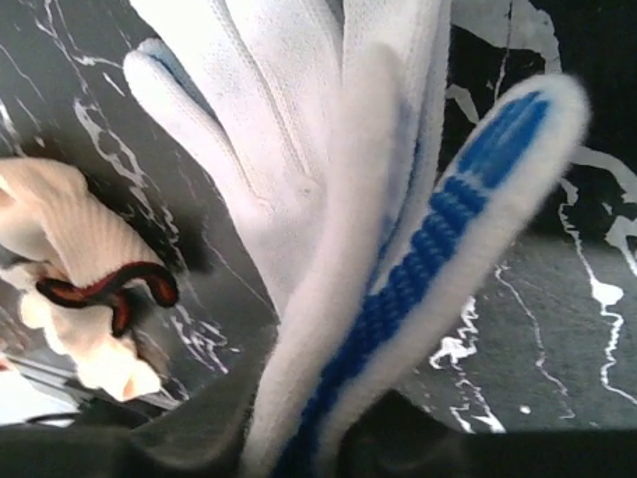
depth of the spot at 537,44 around 0.111 m
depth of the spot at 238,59 around 0.147 m
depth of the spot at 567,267 around 0.136 m
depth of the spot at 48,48 around 0.217 m
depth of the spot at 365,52 around 0.111 m
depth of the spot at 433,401 around 0.204 m
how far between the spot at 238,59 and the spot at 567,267 around 0.100 m
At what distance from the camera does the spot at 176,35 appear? around 0.151 m
